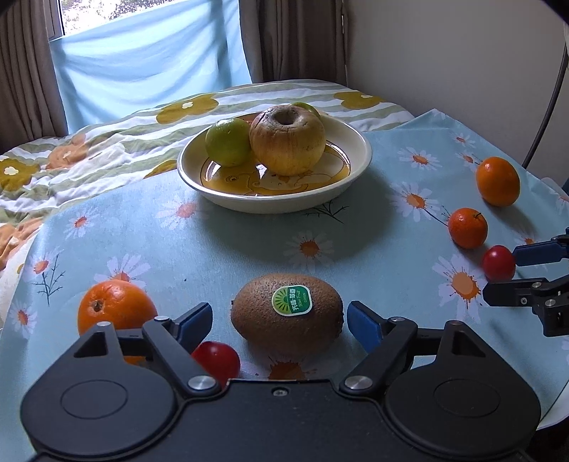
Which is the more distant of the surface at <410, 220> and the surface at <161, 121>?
surface at <161, 121>
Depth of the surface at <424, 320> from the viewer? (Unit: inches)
6.2
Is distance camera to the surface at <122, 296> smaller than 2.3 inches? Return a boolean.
False
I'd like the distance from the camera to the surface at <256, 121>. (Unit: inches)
9.0
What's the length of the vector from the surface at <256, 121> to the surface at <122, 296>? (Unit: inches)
7.4
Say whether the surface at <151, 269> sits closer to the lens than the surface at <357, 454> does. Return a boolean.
False
